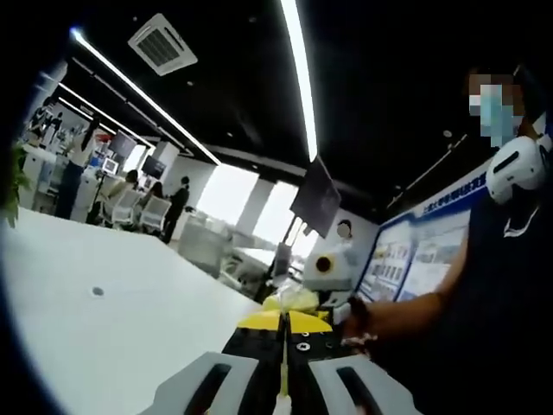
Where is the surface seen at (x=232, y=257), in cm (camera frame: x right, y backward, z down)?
(-74.2, -242.7, 43.1)

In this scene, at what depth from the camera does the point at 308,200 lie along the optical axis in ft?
3.42

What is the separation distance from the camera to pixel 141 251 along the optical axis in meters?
0.73

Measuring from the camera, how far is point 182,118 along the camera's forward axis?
3.27m

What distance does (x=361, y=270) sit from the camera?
4.29 m

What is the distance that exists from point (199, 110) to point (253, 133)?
131.2 centimetres

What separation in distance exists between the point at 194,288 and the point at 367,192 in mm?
4054

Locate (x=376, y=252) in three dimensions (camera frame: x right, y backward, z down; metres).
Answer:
(2.185, -4.017, 0.630)

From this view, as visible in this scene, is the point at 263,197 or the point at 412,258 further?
the point at 263,197

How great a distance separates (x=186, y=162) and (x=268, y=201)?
3.39 metres

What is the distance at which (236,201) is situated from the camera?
523.1cm

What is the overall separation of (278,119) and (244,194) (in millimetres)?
2870

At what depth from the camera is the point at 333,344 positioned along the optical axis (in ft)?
0.21

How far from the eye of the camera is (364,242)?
4468mm

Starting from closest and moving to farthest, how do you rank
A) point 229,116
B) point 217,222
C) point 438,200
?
point 438,200 < point 229,116 < point 217,222

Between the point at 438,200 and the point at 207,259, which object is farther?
the point at 438,200

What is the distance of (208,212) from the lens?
5.23 meters
